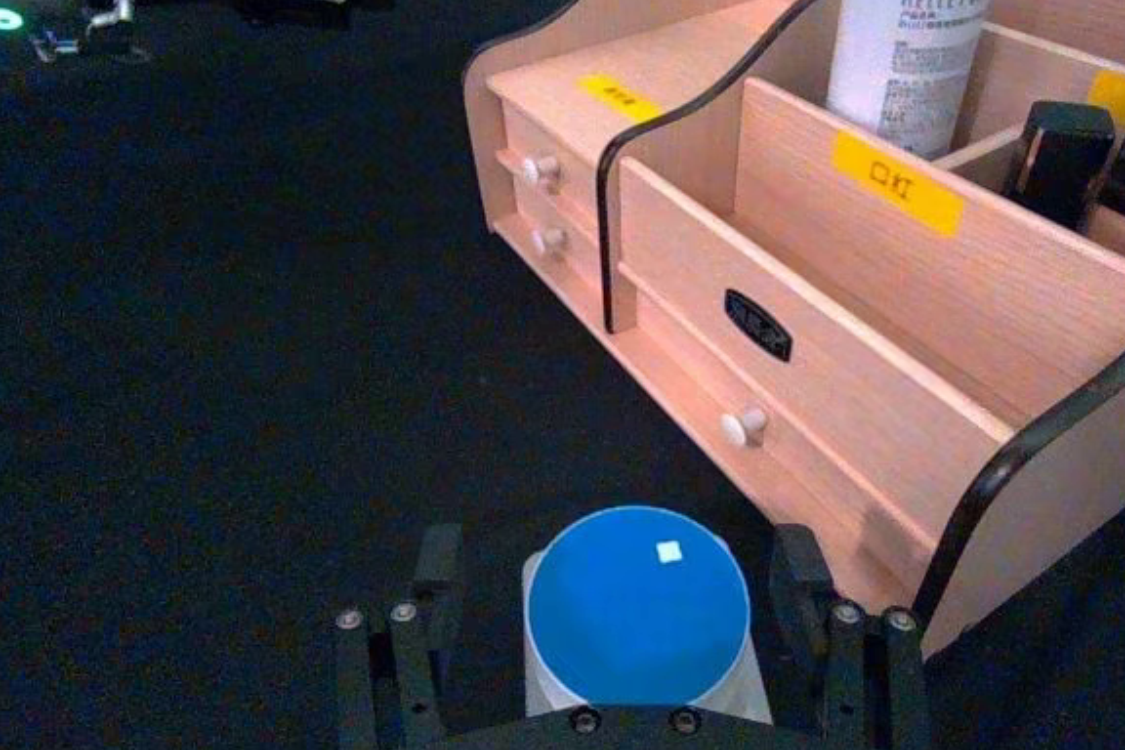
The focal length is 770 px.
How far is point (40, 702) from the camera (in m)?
0.230
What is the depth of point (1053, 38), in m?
0.292
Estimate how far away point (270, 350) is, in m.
0.344
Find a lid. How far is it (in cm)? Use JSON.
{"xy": [637, 602], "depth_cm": 17.9}
